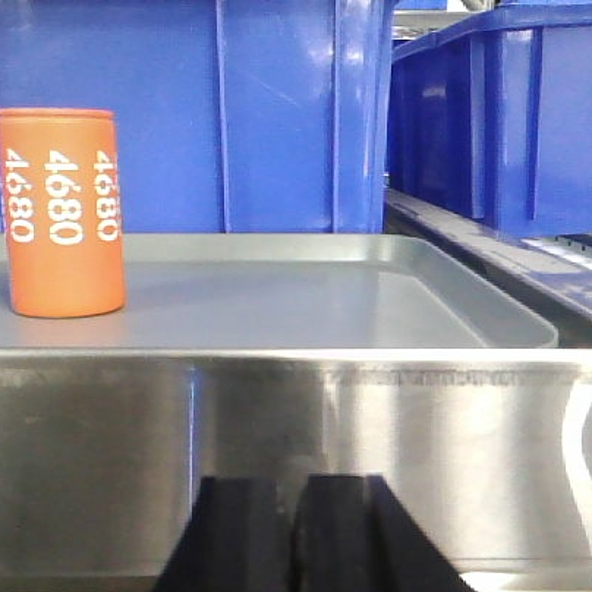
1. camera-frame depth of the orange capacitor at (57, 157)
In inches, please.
10.9
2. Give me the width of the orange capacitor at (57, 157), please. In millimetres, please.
44
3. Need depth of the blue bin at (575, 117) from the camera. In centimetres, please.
56.9
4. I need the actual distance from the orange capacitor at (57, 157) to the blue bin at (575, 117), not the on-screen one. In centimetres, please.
44.0
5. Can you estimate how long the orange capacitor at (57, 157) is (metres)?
0.080
